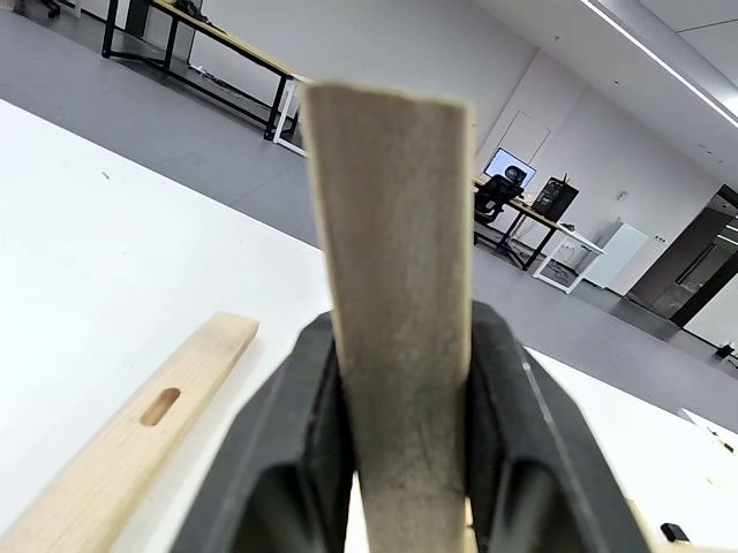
**Checking: how far is the leg at pixel column 392, row 288 from point column 415, row 339, in centimeters? A rough figure will do.**
1 cm

**What is the depth value of the leg at pixel column 392, row 288?
[A] 1 cm
[B] 6 cm
[C] 3 cm
[D] 2 cm**
[B] 6 cm

**From this vantage point, how far off is point column 42, row 515?
[A] 15 cm
[B] 26 cm
[C] 9 cm**
[A] 15 cm

**Please report the distance between the lens and point column 196, row 394.
[A] 24 cm
[B] 41 cm**
[A] 24 cm

